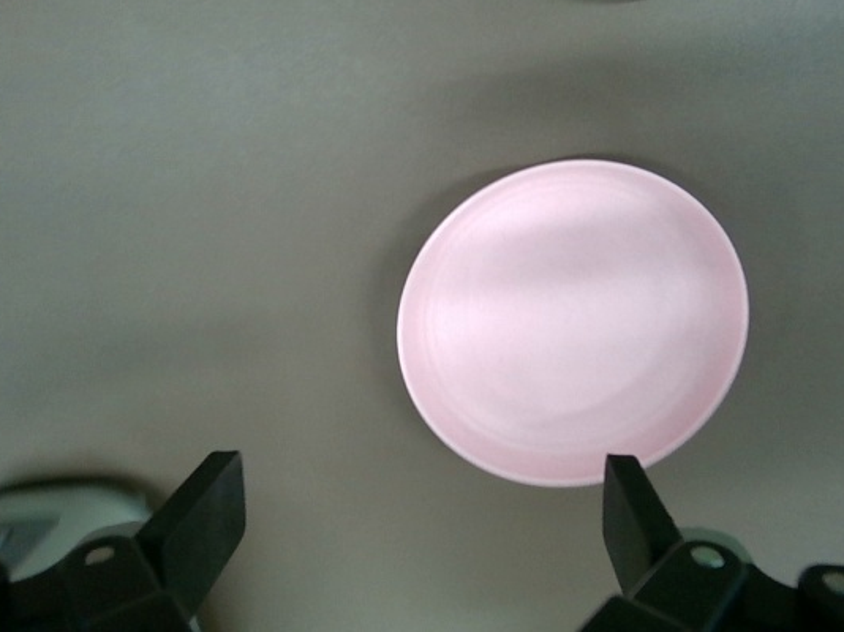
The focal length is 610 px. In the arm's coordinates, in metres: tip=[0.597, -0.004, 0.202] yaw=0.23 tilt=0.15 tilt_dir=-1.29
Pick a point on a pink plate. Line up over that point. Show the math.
Pink plate: at (574, 316)
Where the gripper would land: (440, 287)
Error right in the picture ≈ 0.080 m
Error up in the picture ≈ -0.023 m
Picture right, in the arm's axes = (cos(yaw), sin(yaw)) = (cos(0.23), sin(0.23)) = (0.974, 0.228)
Picture up, in the arm's axes = (-sin(yaw), cos(yaw)) = (-0.228, 0.974)
Move = error right × picture right + error up × picture up = 0.080 × (0.974, 0.228) + (-0.023) × (-0.228, 0.974) = (0.083, -0.004) m
New position = tip + move = (0.597, -0.004) + (0.083, -0.004) = (0.680, -0.008) m
Length of the move = √(0.083² + (-0.004)²) = 0.083 m
Lined up to begin with (within 0.02 m)? 0.083 ≥ 0.02, so no
